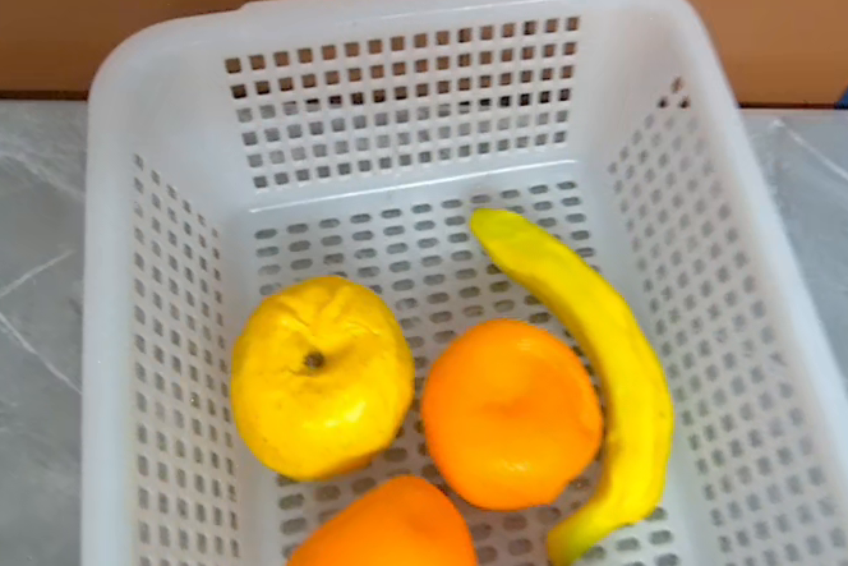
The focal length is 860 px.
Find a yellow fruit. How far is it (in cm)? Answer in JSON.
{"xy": [322, 354], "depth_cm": 34.4}
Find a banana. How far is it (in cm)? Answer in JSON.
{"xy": [535, 258], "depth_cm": 41.2}
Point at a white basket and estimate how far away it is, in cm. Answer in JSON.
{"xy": [305, 136], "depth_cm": 41.4}
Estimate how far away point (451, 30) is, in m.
0.394
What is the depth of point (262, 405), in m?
0.330
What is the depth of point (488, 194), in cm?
45.9
